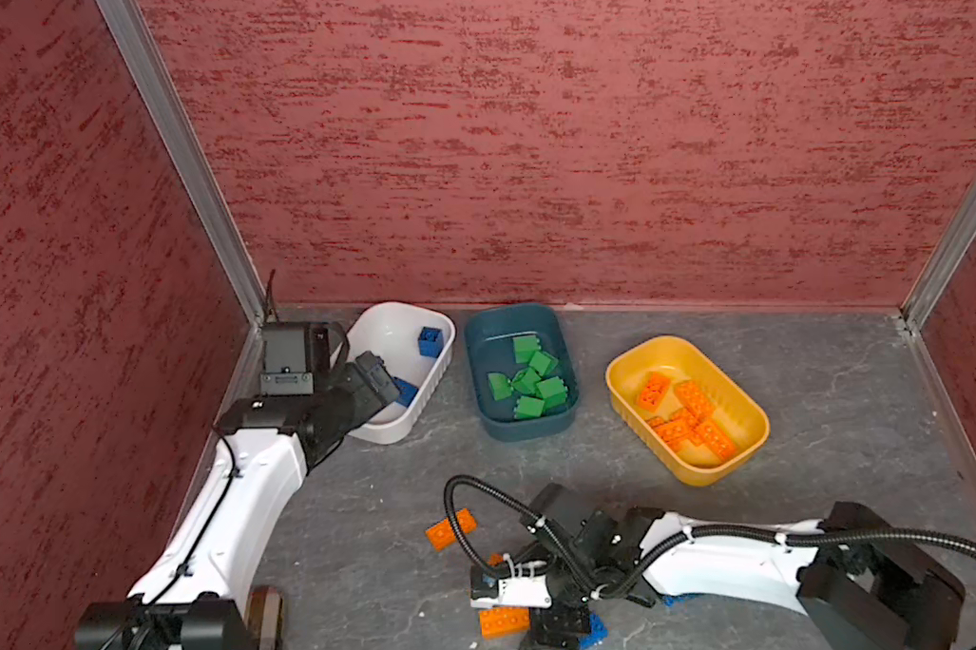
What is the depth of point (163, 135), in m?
0.98
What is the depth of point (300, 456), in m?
0.60
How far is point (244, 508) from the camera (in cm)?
51.5
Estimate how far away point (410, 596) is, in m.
0.91
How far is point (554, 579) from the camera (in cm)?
77.6
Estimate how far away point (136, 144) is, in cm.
92.5
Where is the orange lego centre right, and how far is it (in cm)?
(679, 437), 104.5 cm
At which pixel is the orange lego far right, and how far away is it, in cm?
(701, 406), 108.0 cm
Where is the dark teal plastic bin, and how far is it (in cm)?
(526, 386), 110.4 cm
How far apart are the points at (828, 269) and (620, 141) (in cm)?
45.6
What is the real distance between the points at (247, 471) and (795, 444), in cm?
80.5
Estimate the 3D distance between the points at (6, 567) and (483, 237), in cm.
75.8
